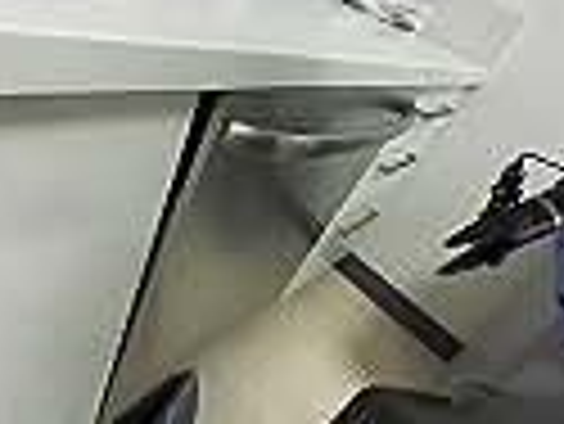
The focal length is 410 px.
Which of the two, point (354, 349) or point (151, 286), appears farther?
point (354, 349)

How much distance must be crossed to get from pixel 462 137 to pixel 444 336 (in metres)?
0.678

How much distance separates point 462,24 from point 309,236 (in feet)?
2.589

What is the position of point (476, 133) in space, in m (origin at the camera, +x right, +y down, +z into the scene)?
(0.584, -0.240, 1.286)

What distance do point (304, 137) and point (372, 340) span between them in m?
1.116

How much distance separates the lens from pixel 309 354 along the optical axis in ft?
4.196

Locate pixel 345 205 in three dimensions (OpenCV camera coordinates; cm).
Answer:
(16.2, -1.8, 108.0)

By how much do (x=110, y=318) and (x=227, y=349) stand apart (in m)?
0.655

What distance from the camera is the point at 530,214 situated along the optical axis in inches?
25.31

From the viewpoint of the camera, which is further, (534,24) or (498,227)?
(534,24)

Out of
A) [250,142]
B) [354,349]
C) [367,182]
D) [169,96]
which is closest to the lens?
[169,96]

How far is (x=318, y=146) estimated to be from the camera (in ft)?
1.677

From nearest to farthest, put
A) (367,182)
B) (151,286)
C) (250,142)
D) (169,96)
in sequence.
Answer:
(169,96)
(250,142)
(151,286)
(367,182)

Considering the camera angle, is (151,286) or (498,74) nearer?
(151,286)

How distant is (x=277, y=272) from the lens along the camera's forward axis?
104.1cm

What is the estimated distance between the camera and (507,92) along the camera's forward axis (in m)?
1.221

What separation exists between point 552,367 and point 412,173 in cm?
72.7

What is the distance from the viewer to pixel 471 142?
4.266ft

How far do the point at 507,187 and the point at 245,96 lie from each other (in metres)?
0.455

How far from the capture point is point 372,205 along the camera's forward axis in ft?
4.387

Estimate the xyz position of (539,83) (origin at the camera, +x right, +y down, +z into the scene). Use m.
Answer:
(0.702, -0.354, 1.177)

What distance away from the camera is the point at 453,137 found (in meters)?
1.323

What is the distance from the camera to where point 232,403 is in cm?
104.9
